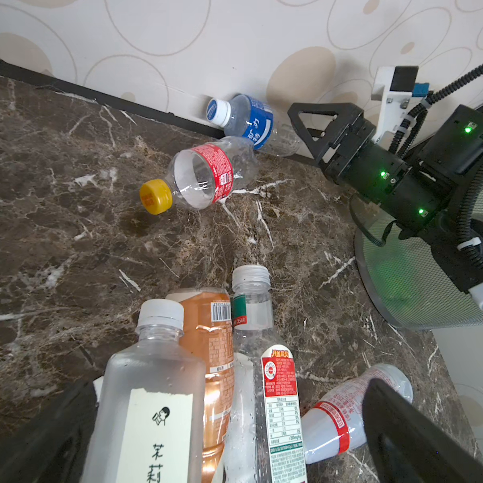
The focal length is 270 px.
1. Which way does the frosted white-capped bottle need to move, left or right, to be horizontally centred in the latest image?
right
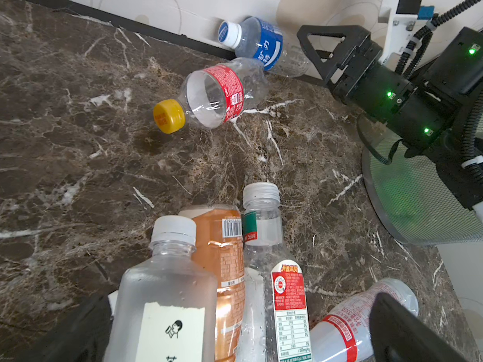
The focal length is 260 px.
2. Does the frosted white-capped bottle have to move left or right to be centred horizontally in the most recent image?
right
